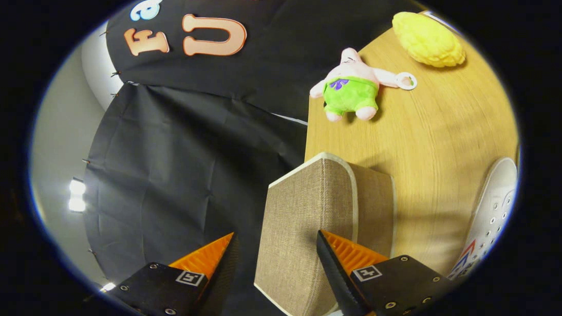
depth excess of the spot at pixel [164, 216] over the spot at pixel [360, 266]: 61.4 cm
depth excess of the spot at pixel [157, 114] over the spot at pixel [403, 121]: 50.5 cm
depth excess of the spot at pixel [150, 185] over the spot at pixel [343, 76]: 40.0 cm
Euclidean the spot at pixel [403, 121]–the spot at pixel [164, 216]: 105.8 cm
